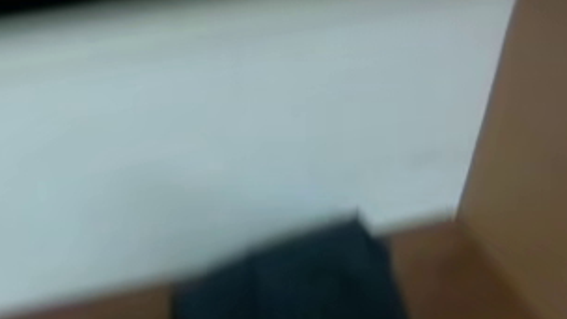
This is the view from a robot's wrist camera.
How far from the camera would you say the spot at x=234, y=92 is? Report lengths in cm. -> 68 cm
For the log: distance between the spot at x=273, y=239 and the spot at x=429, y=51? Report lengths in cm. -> 32 cm
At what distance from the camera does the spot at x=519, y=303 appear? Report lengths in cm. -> 83 cm
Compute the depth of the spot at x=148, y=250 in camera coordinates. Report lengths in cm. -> 78 cm
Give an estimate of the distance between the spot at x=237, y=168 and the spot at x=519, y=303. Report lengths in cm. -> 41 cm
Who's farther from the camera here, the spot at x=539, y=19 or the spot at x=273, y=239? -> the spot at x=273, y=239
